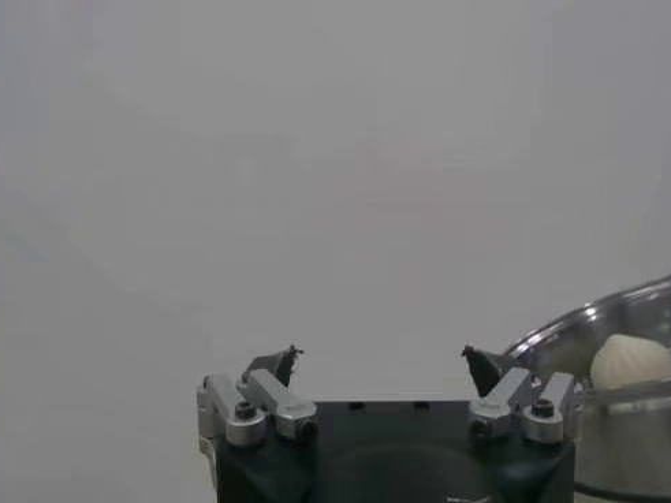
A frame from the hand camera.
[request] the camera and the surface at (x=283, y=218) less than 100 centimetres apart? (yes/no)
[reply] Yes.
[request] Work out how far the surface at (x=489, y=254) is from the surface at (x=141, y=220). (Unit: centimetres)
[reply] 51.9
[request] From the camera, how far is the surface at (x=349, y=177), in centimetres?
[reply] 68.8
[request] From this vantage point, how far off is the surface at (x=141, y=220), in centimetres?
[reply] 65.0
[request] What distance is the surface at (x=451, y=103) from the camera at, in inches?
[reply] 28.3
